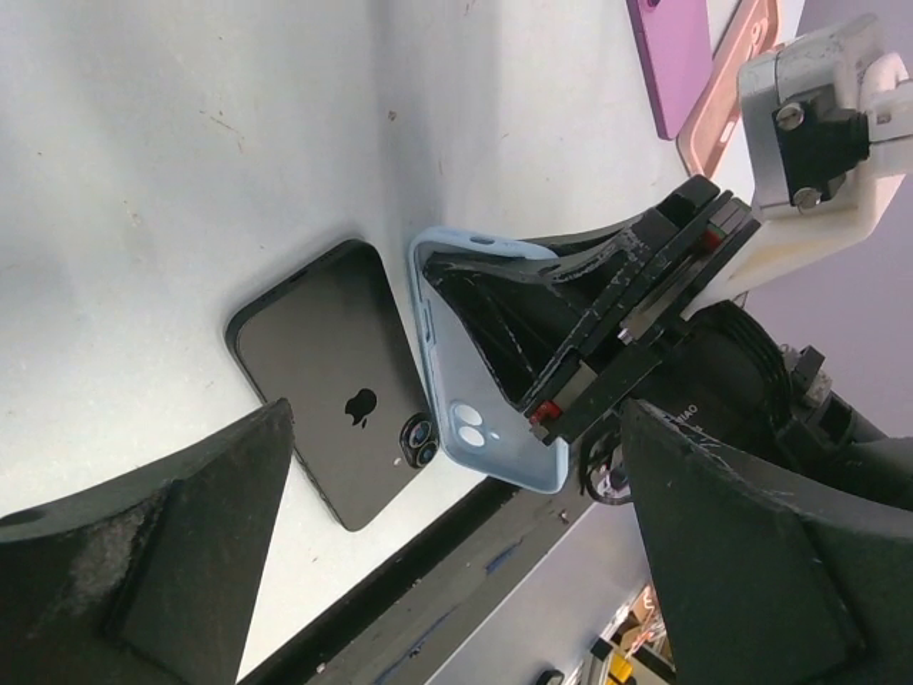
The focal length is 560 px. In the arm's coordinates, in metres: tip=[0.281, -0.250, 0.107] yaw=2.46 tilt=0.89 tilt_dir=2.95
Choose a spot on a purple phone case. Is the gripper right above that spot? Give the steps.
Purple phone case: pixel (671, 29)
Where the gripper would land: (271, 312)
Offset right in the picture ≈ 0.293 m
Offset up in the picture ≈ 0.093 m
Picture right, in the arm's axes = (cos(yaw), sin(yaw)) = (cos(2.46), sin(2.46)) = (-0.777, 0.630)
Picture up, in the arm's axes = (-sin(yaw), cos(yaw)) = (-0.630, -0.777)
Move = offset right × picture right + offset up × picture up = 0.293 × (-0.777, 0.630) + 0.093 × (-0.630, -0.777) = (-0.286, 0.112) m
Goal = tip + move = (0.281, -0.250) + (-0.286, 0.112) = (-0.005, -0.138) m
Distance to move = √((-0.286)² + 0.112²) = 0.307 m
Lined up (within 0.02 m)? 0.307 ≥ 0.02, so no
